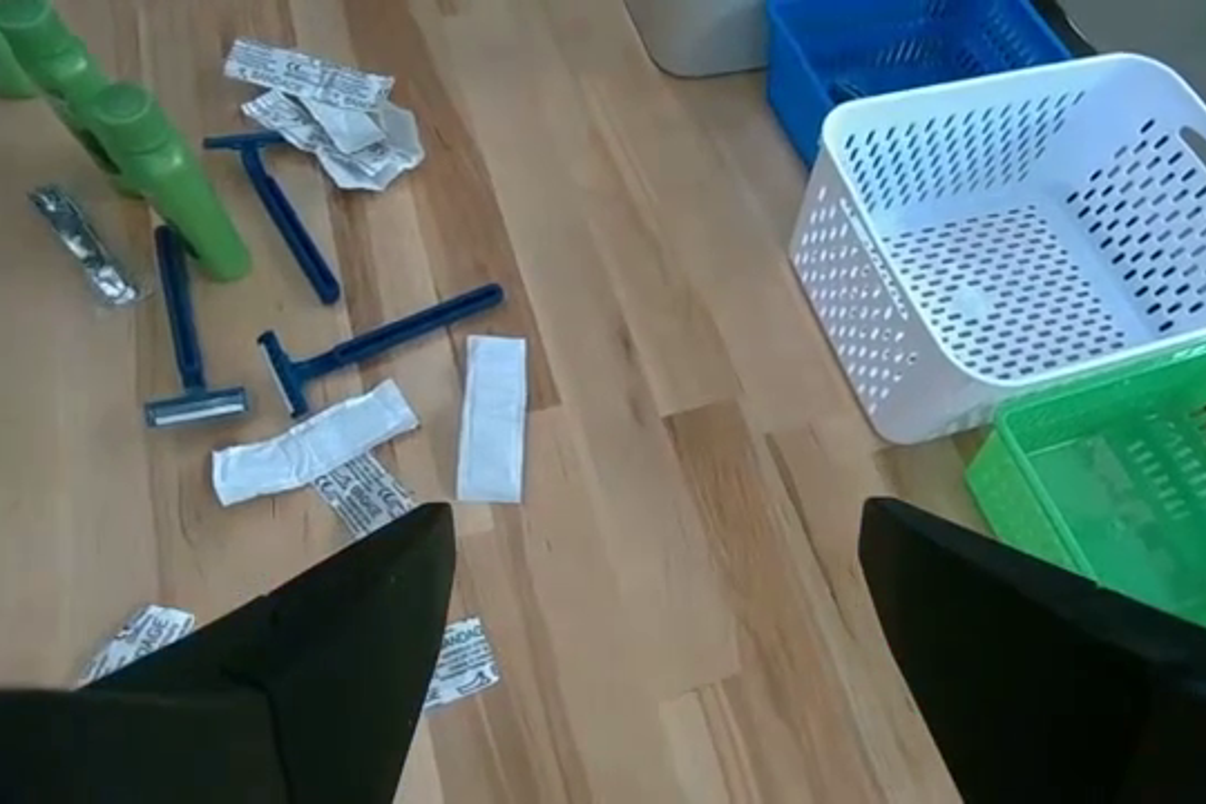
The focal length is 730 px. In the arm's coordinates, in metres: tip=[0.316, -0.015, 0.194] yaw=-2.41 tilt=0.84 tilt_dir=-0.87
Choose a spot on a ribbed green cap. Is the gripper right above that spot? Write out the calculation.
Ribbed green cap: pixel (128, 115)
Going straight down, the gripper lands at: (612, 682)
Offset right in the picture ≈ -0.190 m
Offset up in the picture ≈ 0.191 m
Picture right, in the arm's axes = (cos(yaw), sin(yaw)) = (cos(-2.41), sin(-2.41)) = (-0.744, -0.668)
Picture up, in the arm's axes = (-sin(yaw), cos(yaw)) = (0.668, -0.744)
Move = offset right × picture right + offset up × picture up = -0.190 × (-0.744, -0.668) + 0.191 × (0.668, -0.744) = (0.269, -0.015) m
New position = tip + move = (0.316, -0.015) + (0.269, -0.015) = (0.585, -0.030) m
Length of the move = √(0.269² + (-0.015)²) = 0.269 m
Lined up (within 0.02 m)? 0.269 ≥ 0.02, so no
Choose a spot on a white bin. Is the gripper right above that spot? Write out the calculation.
White bin: pixel (1050, 231)
Going straight down, the gripper lands at: (612, 682)
Offset right in the picture ≈ 0.252 m
Offset up in the picture ≈ 0.240 m
Picture right, in the arm's axes = (cos(yaw), sin(yaw)) = (cos(-2.41), sin(-2.41)) = (-0.744, -0.668)
Picture up, in the arm's axes = (-sin(yaw), cos(yaw)) = (0.668, -0.744)
Move = offset right × picture right + offset up × picture up = 0.252 × (-0.744, -0.668) + 0.240 × (0.668, -0.744) = (-0.027, -0.347) m
New position = tip + move = (0.316, -0.015) + (-0.027, -0.347) = (0.289, -0.362) m
Length of the move = √((-0.027)² + (-0.347)²) = 0.348 m
Lined up (within 0.02 m)? 0.348 ≥ 0.02, so no
